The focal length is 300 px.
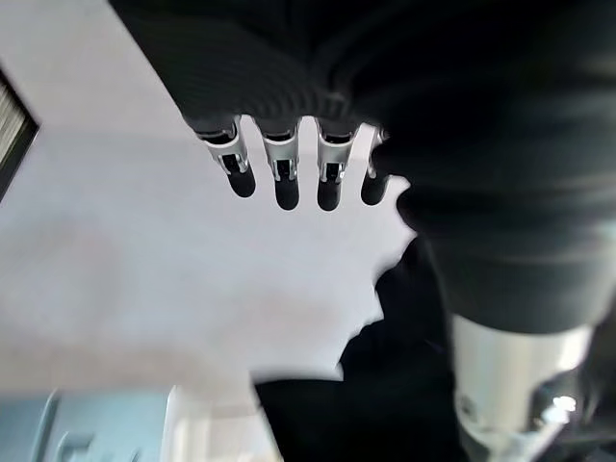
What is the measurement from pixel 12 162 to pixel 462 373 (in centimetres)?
132.6

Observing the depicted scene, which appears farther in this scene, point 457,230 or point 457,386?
point 457,386

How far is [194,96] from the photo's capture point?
0.072 meters

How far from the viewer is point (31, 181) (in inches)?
36.32

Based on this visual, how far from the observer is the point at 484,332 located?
0.242 ft

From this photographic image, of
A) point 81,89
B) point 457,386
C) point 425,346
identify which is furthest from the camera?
point 81,89

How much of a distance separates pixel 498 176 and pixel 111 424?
0.474 m

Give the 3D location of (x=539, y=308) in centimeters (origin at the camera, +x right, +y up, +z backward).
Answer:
(4.7, -1.3, -6.3)

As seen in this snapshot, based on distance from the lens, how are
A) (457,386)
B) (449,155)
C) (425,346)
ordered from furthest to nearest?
1. (425,346)
2. (457,386)
3. (449,155)

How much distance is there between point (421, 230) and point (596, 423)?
12.8cm

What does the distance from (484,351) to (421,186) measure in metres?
0.045

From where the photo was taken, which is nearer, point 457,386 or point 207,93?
point 207,93

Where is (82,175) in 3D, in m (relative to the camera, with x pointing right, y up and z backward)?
(-0.752, 0.233, -0.978)

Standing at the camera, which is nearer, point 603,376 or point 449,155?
point 449,155

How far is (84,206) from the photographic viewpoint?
37.05 inches

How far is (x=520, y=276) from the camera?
2.43 inches

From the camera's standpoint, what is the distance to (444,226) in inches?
2.57

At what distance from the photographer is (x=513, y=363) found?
0.073 meters

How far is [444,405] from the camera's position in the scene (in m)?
0.128

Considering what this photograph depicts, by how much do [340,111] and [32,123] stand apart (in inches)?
54.56

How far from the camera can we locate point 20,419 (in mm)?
338

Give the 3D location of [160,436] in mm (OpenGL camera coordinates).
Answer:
(-205, -250, -400)

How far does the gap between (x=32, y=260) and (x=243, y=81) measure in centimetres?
109.5
